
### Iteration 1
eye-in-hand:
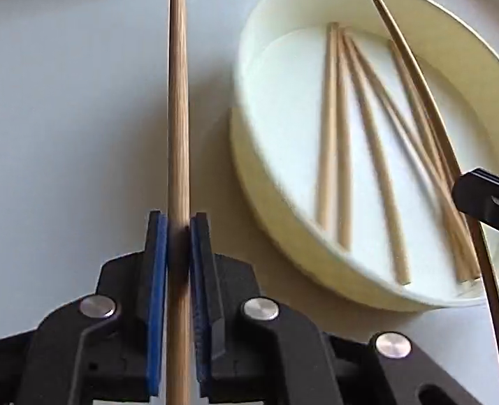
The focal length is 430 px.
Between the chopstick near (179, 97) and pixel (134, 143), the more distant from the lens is pixel (134, 143).
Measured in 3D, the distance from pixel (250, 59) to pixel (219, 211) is 0.122 m.
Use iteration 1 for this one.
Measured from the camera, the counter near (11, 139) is 0.272 m away.
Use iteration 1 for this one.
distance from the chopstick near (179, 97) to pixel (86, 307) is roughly 0.088 m

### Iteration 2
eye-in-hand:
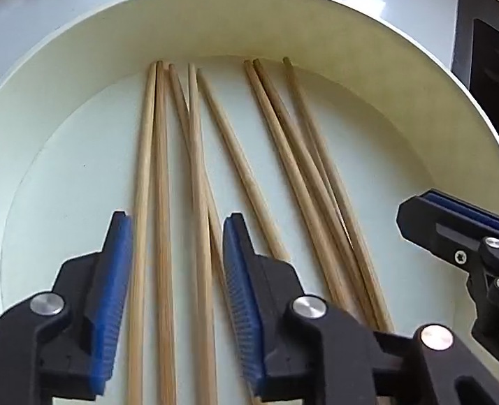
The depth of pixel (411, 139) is 0.270 m.
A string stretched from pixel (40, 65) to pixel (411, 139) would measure 0.230 m.
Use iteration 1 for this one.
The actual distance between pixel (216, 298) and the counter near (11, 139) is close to 0.258 m.

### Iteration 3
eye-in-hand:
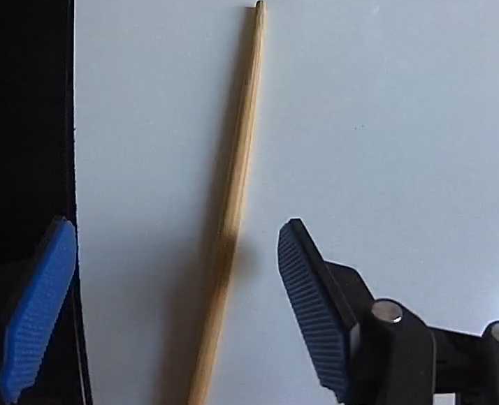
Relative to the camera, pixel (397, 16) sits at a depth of 0.181 m.

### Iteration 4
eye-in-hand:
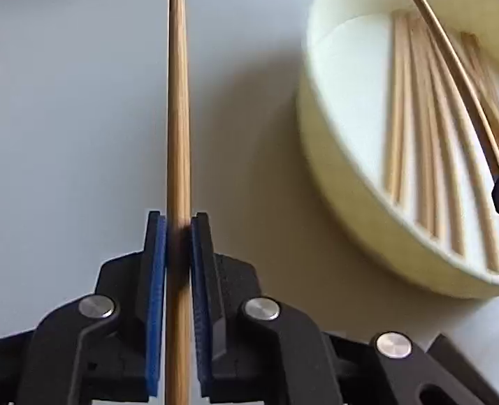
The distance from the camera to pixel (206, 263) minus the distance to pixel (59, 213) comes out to -0.156 m.
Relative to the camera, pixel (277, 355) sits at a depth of 0.076 m.
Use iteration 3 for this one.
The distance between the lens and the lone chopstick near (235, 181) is 0.148 m.

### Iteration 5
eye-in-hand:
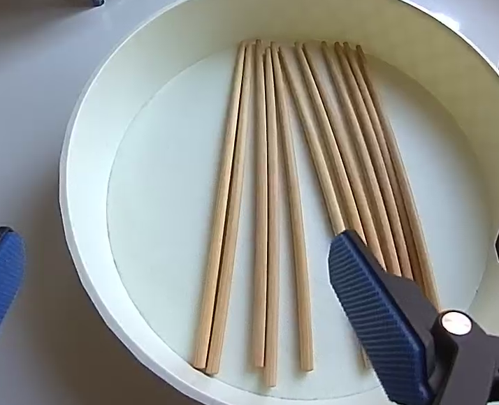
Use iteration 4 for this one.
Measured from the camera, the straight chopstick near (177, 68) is 0.143 m away.
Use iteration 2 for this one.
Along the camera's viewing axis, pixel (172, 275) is 0.212 m out.
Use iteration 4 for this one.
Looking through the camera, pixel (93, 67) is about 0.308 m away.
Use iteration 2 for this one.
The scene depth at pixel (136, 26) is 0.221 m.
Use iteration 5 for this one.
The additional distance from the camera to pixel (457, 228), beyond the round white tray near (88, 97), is 0.038 m.
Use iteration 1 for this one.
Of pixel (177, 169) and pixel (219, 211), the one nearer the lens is pixel (177, 169).
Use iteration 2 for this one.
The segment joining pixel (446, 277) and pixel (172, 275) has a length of 0.161 m.
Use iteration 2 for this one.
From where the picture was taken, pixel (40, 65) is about 0.188 m away.
